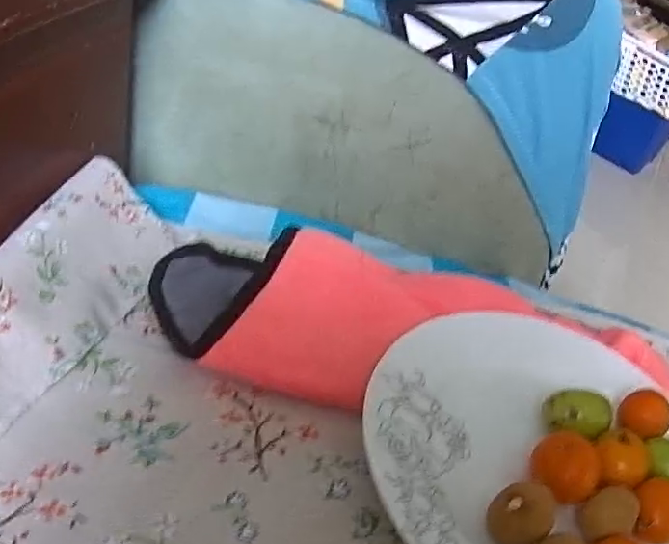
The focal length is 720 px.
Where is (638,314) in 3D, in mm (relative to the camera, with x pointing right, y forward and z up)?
(534, 1185, -50)

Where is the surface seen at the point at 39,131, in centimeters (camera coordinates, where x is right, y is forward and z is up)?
(-15.6, 36.6, 8.2)

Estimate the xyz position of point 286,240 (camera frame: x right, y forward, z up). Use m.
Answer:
(-0.025, 0.385, 0.017)

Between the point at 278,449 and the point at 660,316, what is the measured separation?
1.08 metres

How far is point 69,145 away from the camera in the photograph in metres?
0.41

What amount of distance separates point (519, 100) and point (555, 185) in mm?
64

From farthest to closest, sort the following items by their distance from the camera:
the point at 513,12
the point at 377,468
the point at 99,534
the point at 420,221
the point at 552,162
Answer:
the point at 420,221, the point at 552,162, the point at 513,12, the point at 377,468, the point at 99,534

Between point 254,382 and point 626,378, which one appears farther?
point 626,378

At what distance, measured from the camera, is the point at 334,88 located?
1.544 ft

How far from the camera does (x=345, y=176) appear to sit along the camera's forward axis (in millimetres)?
501

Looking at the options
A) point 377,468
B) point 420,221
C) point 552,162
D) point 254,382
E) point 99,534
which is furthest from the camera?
point 420,221

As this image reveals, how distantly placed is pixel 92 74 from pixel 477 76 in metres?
0.23

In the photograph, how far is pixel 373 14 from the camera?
0.44 m

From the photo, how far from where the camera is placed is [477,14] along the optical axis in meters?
0.42

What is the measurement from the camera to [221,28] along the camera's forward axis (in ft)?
1.53

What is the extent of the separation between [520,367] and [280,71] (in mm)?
245

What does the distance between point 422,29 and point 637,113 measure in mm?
1485

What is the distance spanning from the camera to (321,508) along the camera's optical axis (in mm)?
286

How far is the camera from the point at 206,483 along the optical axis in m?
0.28

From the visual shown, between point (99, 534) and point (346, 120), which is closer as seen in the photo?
point (99, 534)

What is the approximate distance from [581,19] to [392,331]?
23.5 centimetres

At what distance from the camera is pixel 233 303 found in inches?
13.23

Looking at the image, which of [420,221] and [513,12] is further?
[420,221]
